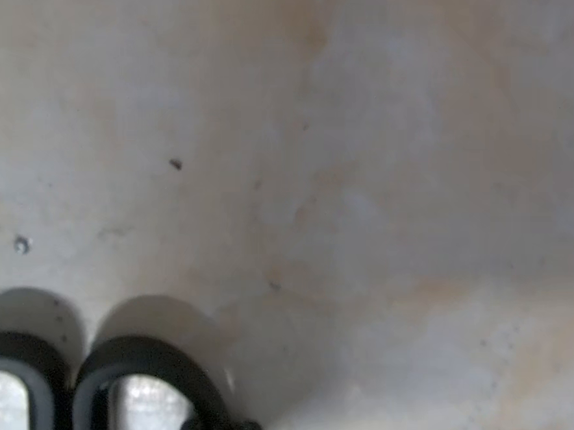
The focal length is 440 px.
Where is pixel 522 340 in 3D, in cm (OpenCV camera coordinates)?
(4.5, 2.3, 9.8)

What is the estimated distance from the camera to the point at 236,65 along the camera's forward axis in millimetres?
69

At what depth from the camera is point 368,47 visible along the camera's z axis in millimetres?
73

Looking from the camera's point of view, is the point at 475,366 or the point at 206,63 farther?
the point at 475,366

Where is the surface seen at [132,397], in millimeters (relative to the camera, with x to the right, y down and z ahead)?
(-30, 33, 81)

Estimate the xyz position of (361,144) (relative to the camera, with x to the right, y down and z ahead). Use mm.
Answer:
(12, -11, 78)

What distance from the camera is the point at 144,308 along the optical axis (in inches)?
3.07

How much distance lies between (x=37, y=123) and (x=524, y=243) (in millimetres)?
89

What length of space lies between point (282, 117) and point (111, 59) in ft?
0.095

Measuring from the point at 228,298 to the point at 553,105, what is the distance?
0.063 m

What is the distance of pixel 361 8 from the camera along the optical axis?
71mm

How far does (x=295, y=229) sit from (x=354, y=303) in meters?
0.019

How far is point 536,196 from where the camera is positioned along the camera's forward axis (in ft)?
0.289

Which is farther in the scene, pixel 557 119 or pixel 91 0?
pixel 557 119

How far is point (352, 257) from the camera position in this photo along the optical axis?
84 millimetres

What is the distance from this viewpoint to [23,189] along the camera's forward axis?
68mm

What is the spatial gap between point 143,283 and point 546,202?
0.074 meters

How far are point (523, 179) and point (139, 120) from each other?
0.068m

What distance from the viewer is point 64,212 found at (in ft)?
0.231

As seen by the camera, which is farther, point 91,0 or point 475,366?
point 475,366

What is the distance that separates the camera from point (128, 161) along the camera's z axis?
0.070 m
